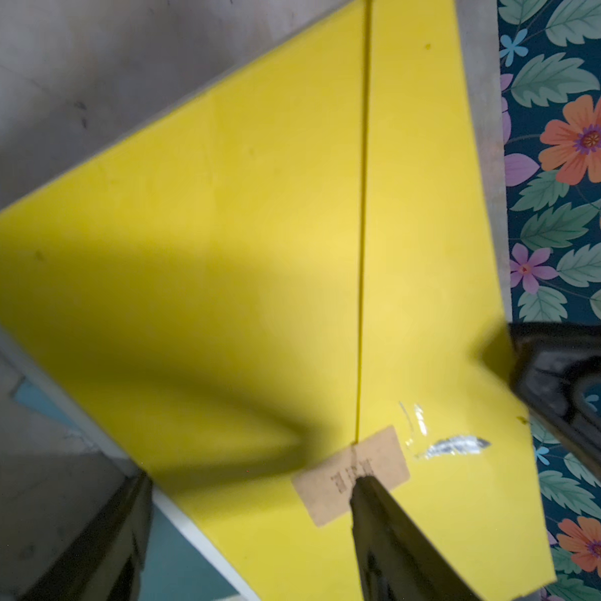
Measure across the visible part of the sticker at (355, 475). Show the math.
Actual size ≈ 3.6 cm
Edge pixels: (303, 503), (402, 451)
Apparent size = √((402 − 303)² + (503 − 451)²) = 112 px
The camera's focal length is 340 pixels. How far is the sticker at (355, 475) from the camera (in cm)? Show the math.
Distance from the camera = focal length × actual size / apparent size = 340 × 3.6 / 112 = 10.9 cm
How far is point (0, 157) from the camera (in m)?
0.076
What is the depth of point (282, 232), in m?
0.078
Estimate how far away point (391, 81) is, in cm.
7.2
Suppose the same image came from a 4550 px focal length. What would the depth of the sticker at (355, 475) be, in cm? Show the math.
Distance from the camera = focal length × actual size / apparent size = 4550 × 3.6 / 112 = 146.2 cm
